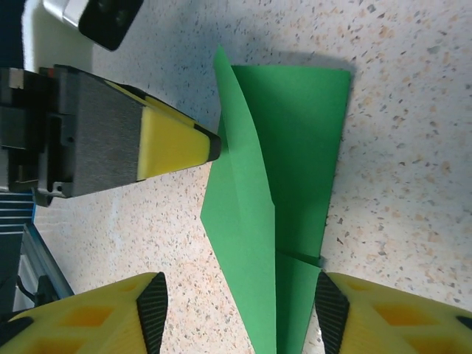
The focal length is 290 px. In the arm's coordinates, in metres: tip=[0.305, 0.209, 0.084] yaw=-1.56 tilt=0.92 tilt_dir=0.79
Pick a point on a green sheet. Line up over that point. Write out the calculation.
Green sheet: at (266, 204)
Spot straight below the gripper: (341, 261)
Error right in the picture ≈ -0.033 m
Error up in the picture ≈ 0.030 m
Picture right, in the arm's axes = (cos(yaw), sin(yaw)) = (cos(-1.56), sin(-1.56)) = (0.011, -1.000)
Picture up, in the arm's axes = (-sin(yaw), cos(yaw)) = (1.000, 0.011)
Move = error right × picture right + error up × picture up = -0.033 × (0.011, -1.000) + 0.030 × (1.000, 0.011) = (0.030, 0.033) m
Goal = tip + move = (0.305, 0.209) + (0.030, 0.033) = (0.335, 0.242) m
Distance to move = √(0.030² + 0.033²) = 0.045 m
Lined up to begin with (within 0.02 m)? 0.045 ≥ 0.02, so no
